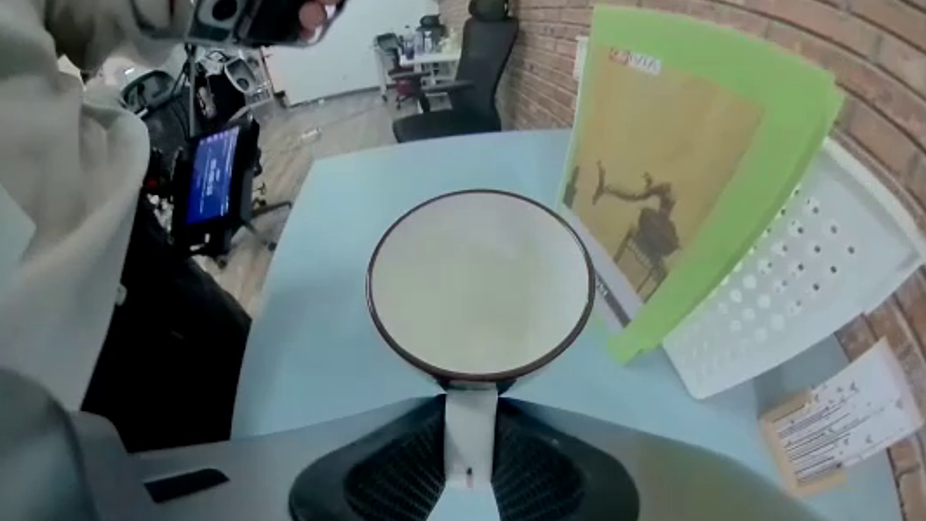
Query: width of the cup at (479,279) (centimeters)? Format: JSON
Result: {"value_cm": 8.3}
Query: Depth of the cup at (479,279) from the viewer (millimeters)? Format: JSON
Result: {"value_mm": 95}
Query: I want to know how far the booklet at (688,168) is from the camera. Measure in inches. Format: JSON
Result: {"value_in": 4.4}
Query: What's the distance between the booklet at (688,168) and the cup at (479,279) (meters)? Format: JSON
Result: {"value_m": 0.127}
